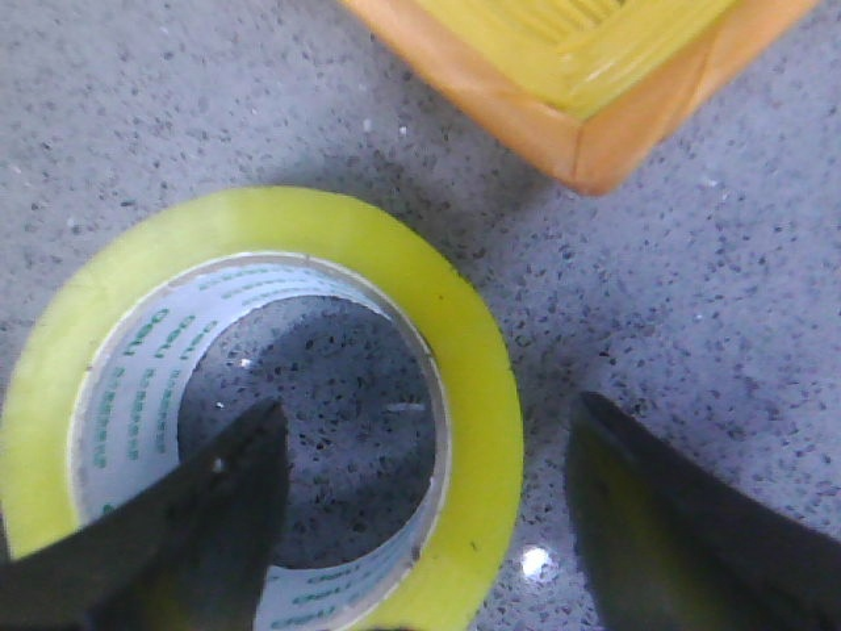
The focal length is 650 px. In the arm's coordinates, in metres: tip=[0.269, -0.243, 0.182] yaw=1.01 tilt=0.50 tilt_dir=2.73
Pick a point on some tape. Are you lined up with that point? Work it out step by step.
Tape: at (112, 354)
Going straight down, the gripper lands at: (423, 461)
Gap right in the picture: about -0.071 m
Gap up in the picture: about 0.021 m
Picture right, in the arm's axes = (cos(yaw), sin(yaw)) = (cos(1.01), sin(1.01)) = (0.532, 0.847)
Picture up, in the arm's axes = (-sin(yaw), cos(yaw)) = (-0.847, 0.532)
Move = gap right * picture right + gap up * picture up = -0.071 * (0.532, 0.847) + 0.021 * (-0.847, 0.532) = (-0.056, -0.049) m
New position = tip + move = (0.269, -0.243) + (-0.056, -0.049) = (0.213, -0.292) m
Length of the move = sqrt((-0.056)^2 + (-0.049)^2) = 0.074 m
Lined up (within 0.02 m)? 0.074 >= 0.02, so no
